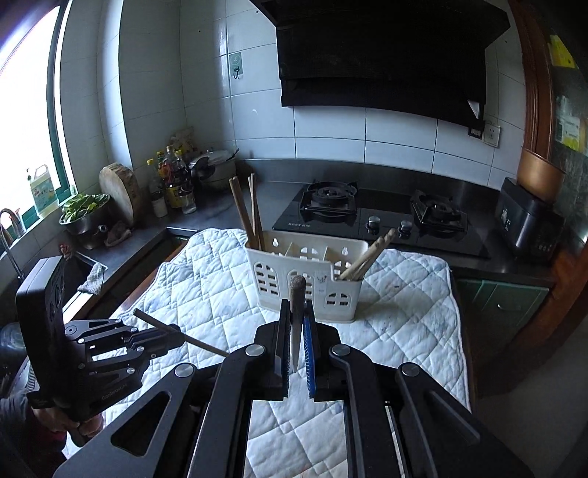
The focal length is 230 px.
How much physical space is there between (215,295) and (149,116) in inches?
39.18

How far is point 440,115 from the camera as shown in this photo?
2.127 ft

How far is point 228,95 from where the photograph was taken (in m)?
0.921

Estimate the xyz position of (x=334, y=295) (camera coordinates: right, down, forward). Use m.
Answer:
(0.067, 0.073, 0.361)

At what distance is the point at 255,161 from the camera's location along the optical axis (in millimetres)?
1078

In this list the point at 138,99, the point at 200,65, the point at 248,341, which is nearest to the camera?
the point at 248,341

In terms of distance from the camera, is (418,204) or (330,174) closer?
(418,204)

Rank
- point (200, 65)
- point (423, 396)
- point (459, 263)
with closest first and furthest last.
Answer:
point (423, 396)
point (459, 263)
point (200, 65)

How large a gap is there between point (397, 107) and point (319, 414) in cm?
99.5

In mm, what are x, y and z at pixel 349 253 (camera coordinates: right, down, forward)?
(94, 6, 370)

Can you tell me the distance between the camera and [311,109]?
2.869 feet

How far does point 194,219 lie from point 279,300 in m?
0.599

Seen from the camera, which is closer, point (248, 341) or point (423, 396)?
point (423, 396)

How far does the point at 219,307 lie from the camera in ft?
1.426

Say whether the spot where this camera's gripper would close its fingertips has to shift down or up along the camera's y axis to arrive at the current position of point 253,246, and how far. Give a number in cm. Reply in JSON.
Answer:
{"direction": "up", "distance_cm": 4.4}

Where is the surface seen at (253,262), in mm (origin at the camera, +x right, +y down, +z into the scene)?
(-66, 20, 370)

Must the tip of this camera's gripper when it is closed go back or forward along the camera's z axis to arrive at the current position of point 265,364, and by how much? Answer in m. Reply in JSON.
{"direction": "back", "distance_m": 0.055}

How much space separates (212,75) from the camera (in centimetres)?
86.6

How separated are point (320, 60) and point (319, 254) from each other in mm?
808

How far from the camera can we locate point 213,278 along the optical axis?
0.510 meters

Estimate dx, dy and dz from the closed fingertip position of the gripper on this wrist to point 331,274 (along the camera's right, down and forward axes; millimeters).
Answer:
(56, -1, 203)

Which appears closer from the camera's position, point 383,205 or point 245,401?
point 245,401

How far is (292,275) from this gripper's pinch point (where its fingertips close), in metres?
0.223

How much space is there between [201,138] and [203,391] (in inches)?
52.81

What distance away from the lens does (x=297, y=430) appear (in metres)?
0.242

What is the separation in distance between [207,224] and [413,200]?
2.676ft

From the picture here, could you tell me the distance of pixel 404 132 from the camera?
803mm
